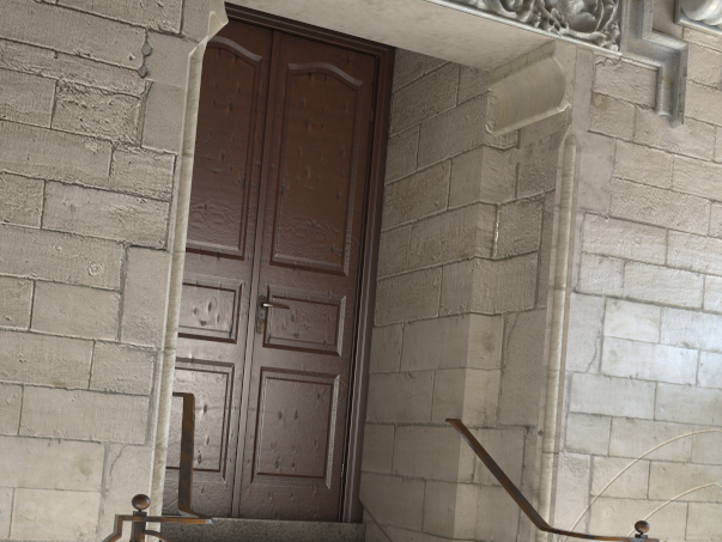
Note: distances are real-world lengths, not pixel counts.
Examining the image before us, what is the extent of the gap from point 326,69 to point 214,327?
3.96 feet

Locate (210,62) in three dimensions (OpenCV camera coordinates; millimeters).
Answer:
(-606, -828, 4358)

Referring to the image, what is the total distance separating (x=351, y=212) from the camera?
15.0 feet

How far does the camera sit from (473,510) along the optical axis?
12.3ft

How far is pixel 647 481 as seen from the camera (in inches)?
143

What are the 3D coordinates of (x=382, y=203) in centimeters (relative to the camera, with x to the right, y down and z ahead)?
(9, -28, 461)

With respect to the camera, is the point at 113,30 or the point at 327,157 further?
the point at 327,157

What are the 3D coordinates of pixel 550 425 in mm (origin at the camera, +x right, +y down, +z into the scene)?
(625, 510, 3482)

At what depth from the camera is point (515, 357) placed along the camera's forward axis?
3695 millimetres

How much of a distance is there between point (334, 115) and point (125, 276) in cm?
190

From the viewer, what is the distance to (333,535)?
430 cm

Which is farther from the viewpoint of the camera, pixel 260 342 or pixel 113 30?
pixel 260 342

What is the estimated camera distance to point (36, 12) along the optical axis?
9.41 ft

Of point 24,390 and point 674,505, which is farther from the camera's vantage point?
point 674,505

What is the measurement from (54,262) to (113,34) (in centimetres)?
65

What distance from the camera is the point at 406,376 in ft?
13.8

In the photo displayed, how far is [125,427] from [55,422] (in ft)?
0.61

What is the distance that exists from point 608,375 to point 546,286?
1.21 ft

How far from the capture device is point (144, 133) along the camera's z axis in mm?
2962

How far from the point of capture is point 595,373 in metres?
3.57

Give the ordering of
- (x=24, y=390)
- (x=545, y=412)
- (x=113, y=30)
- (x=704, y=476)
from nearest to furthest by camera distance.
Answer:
(x=24, y=390) < (x=113, y=30) < (x=545, y=412) < (x=704, y=476)

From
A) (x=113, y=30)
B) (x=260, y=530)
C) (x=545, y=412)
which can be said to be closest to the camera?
(x=113, y=30)

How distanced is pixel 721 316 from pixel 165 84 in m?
2.14
